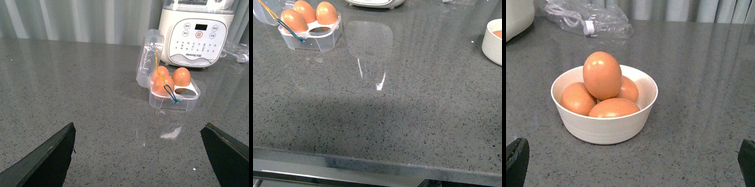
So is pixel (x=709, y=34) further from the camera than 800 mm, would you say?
nope
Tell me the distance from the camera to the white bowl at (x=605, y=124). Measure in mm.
249 mm
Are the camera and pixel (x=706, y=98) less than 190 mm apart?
nope
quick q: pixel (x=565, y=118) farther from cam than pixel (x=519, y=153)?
yep
